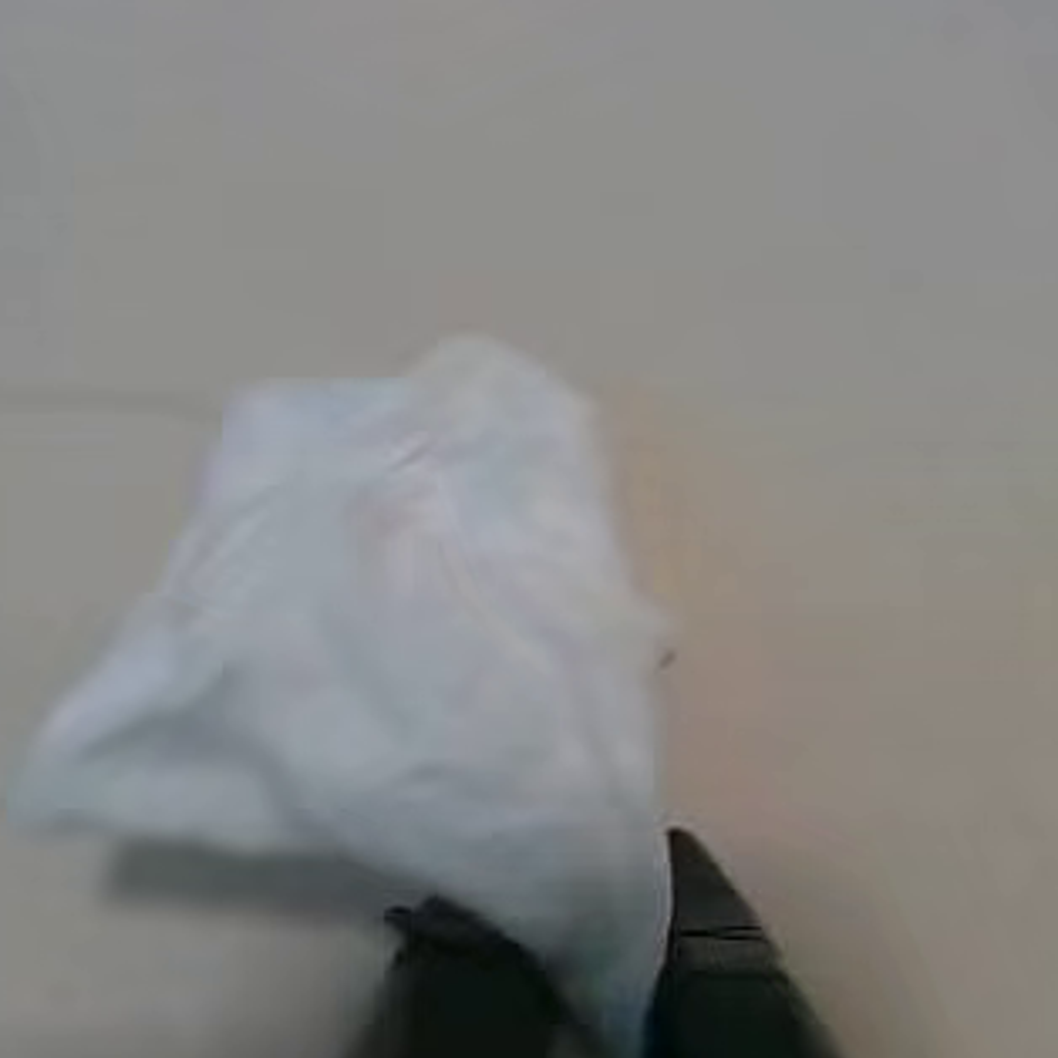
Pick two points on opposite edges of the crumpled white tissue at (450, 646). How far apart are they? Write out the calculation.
True size ≈ 3.6 cm
Opposite edges: (352, 868), (567, 385)
Size in the image = √((567 − 352)² + (868 − 385)²) = 529 px
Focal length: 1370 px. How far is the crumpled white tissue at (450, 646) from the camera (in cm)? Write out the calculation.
Distance from the camera = focal length × true size / size in the image = 1370 × 3.6 / 529 = 9.3 cm
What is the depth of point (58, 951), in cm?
9.6
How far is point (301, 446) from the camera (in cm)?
9.2
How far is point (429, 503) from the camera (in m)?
0.091
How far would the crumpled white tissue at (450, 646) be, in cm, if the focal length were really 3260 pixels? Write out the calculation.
Distance from the camera = focal length × true size / size in the image = 3260 × 3.6 / 529 = 22.2 cm
